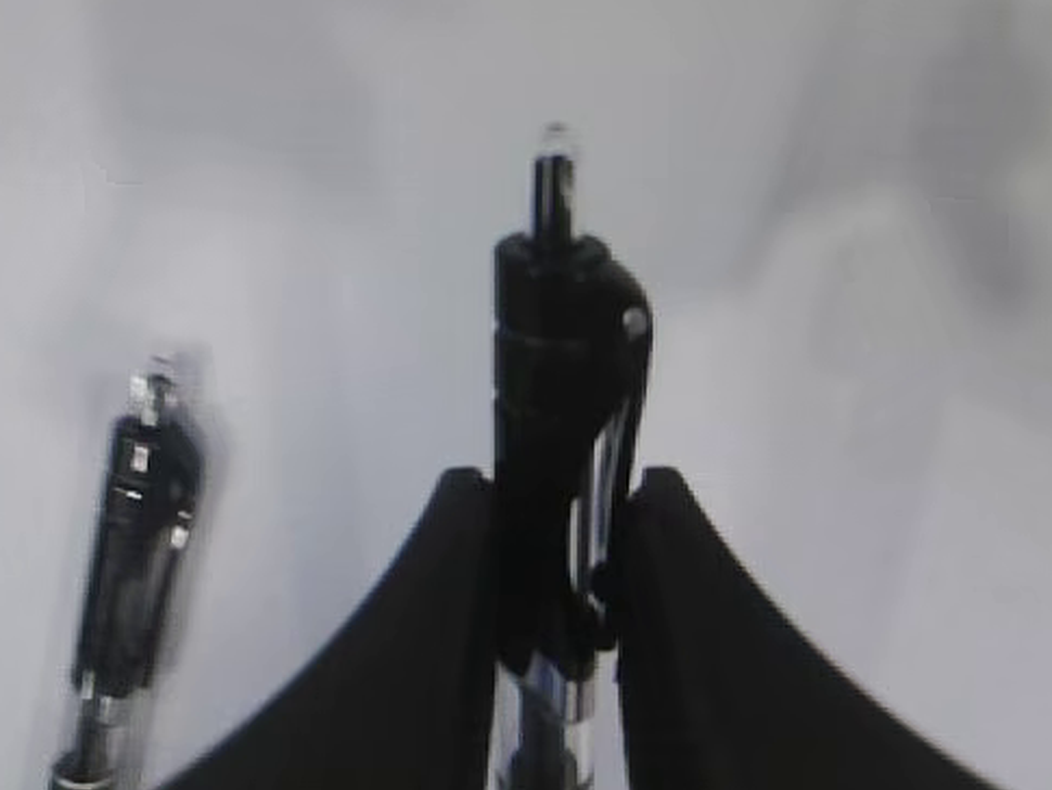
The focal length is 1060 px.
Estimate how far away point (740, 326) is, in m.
0.18
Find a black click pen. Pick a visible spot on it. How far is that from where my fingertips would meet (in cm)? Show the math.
Where the fingertips would meet: pixel (553, 499), depth ≈ 12.1 cm
Black click pen: pixel (157, 463), depth ≈ 18.1 cm
Forward = object depth − fingertip depth = 18.1 − 12.1 = 6.0 cm
Right of the fingertips ≈ -6.8 cm
Down from the fingertips ≈ 0.6 cm
Straight-line distance = √(forward² + right² + down²) = √(6.0² + (-6.8)² + 0.6²) = 9.1 cm
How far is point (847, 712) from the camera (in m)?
0.07
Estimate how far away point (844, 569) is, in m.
0.18
